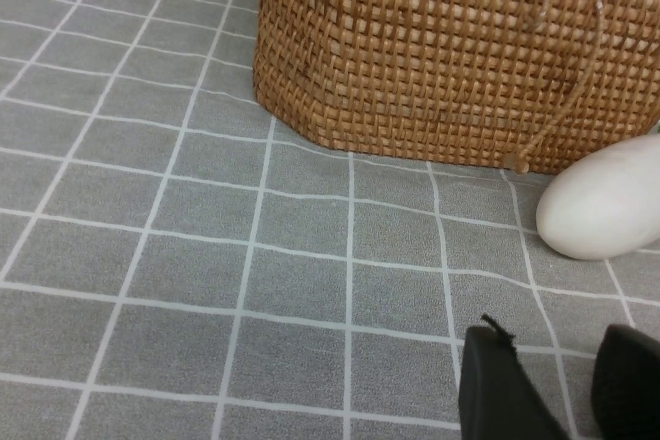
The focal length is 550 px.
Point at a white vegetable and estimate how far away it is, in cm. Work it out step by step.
Pixel: (624, 195)
Edge pixels: (599, 150), (649, 244)
Span in pixels = √((649 - 599)² + (244 - 150)²) = 106 px
Physical span ≈ 5.6 cm
Distance = focal length · physical span / span in pixels = 550 · 5.6 / 106 = 29.1 cm
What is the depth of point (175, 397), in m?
0.206
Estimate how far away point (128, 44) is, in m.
0.360
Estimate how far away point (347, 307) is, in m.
0.251
